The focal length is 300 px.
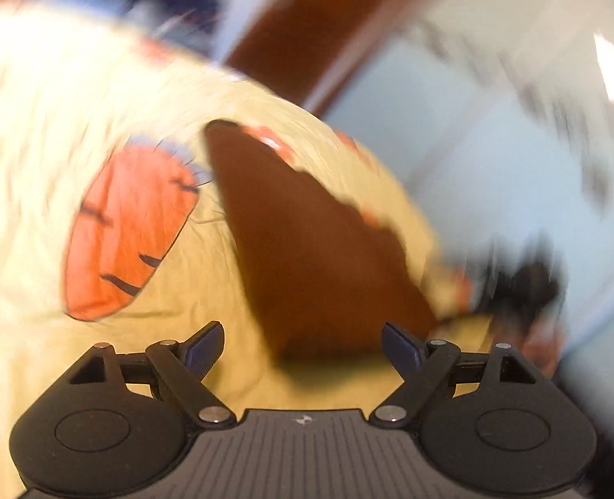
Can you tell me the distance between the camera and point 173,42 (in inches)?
56.65

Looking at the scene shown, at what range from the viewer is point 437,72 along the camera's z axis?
1.06 meters

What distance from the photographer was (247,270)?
221 mm

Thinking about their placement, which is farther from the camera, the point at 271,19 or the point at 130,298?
the point at 271,19

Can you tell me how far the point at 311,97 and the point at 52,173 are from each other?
2855mm

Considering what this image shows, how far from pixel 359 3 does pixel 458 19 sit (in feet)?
4.67

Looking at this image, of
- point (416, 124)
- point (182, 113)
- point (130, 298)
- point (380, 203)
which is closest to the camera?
point (130, 298)

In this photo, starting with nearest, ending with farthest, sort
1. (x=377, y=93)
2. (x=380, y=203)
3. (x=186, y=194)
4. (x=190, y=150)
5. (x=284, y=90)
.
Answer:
(x=186, y=194) < (x=190, y=150) < (x=380, y=203) < (x=377, y=93) < (x=284, y=90)

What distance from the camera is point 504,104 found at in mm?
816

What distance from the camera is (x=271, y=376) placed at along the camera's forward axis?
0.569ft

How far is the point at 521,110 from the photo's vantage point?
0.77 meters

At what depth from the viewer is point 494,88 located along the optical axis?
85.1 centimetres

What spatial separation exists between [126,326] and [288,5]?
8.570 ft

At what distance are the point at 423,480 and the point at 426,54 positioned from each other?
5.089 feet

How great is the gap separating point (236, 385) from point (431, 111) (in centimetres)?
124.3

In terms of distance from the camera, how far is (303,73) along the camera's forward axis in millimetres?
2406

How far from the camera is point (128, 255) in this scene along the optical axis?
16.3 cm

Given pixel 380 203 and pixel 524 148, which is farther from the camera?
pixel 524 148

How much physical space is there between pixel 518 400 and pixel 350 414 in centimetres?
4.3

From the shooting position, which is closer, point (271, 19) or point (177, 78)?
point (177, 78)

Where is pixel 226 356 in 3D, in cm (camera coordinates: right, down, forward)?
(-4.7, 6.2, 16.2)

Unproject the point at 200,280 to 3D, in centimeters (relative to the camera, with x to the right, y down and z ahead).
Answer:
(-7.0, 2.0, 18.7)

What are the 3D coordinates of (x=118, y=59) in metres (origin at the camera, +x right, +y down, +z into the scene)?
(-0.279, -0.285, 0.312)
